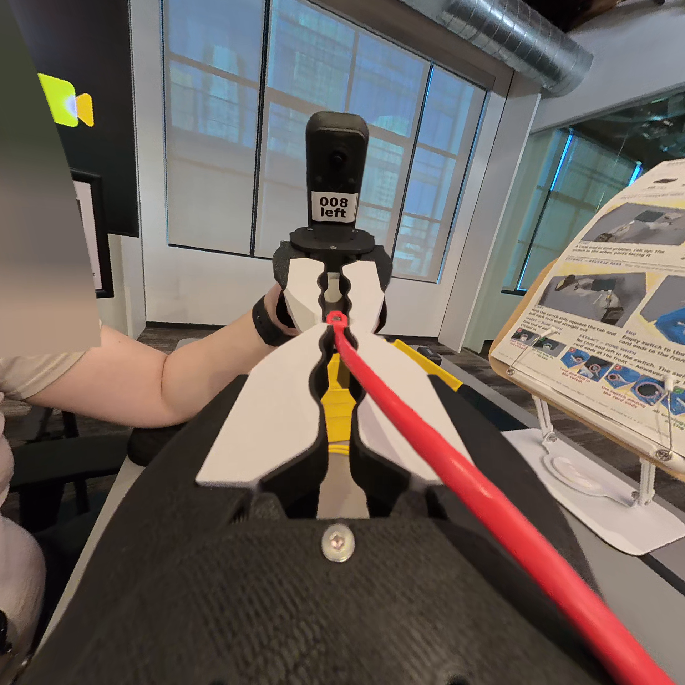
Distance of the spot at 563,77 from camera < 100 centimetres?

no

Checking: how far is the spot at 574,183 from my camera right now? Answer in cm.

Close to 387.2 centimetres.

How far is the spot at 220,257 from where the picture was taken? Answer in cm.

Around 267.5 centimetres.

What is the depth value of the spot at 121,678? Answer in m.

Estimated at 0.037 metres.

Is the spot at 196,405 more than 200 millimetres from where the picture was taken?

yes

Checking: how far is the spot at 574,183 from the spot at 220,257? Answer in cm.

Around 462.6 centimetres, point to point.

